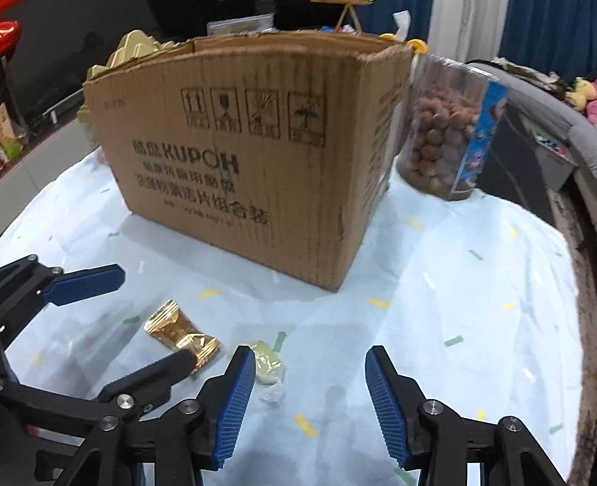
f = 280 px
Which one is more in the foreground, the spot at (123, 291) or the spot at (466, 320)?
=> The spot at (466, 320)
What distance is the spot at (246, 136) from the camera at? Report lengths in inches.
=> 5.2 inches
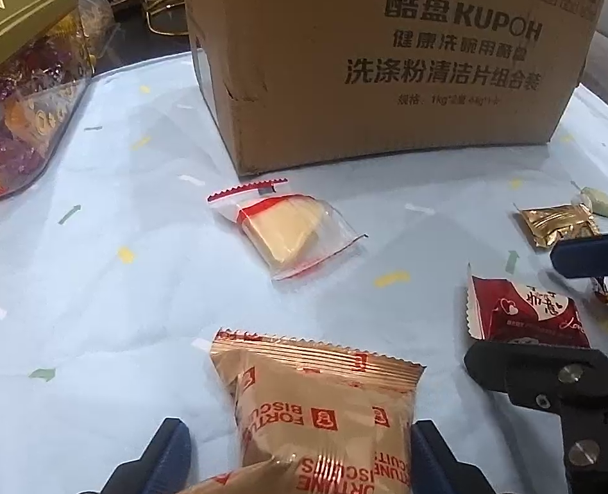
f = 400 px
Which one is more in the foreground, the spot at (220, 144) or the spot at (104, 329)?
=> The spot at (104, 329)
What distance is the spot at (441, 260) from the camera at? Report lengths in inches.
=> 6.5 inches
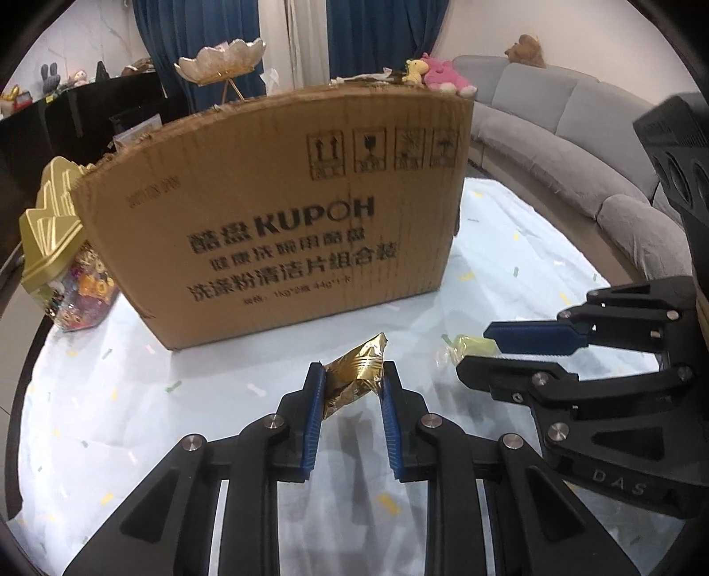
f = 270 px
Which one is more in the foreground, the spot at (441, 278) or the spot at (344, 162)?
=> The spot at (344, 162)
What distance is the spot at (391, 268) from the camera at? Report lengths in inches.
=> 7.2 inches
